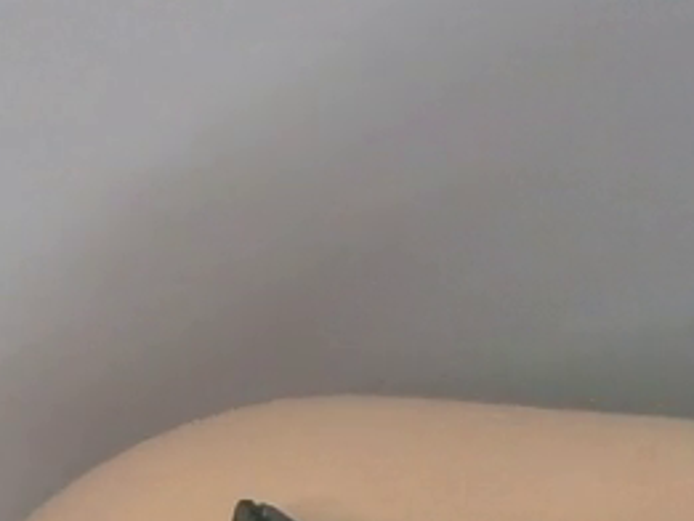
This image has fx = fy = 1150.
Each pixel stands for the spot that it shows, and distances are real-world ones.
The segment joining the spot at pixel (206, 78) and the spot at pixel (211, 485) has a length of 65 mm.
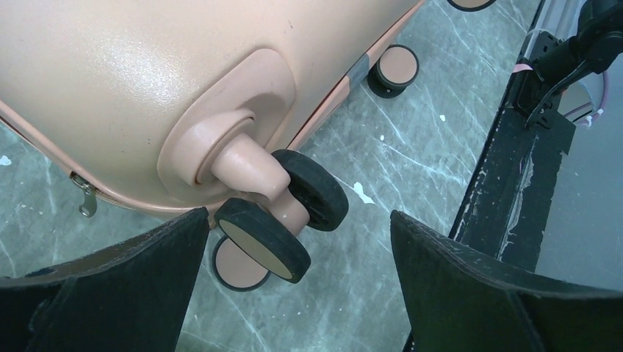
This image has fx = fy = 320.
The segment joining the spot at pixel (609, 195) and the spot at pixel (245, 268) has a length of 553 mm.
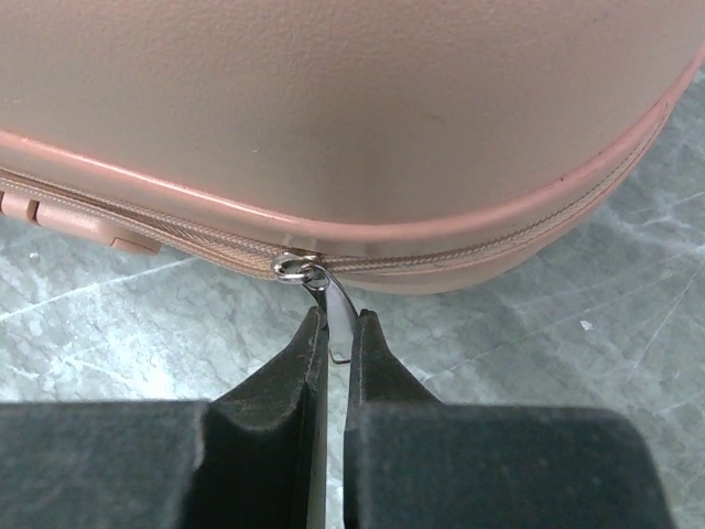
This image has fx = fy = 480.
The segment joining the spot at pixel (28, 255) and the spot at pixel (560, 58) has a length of 299 mm.
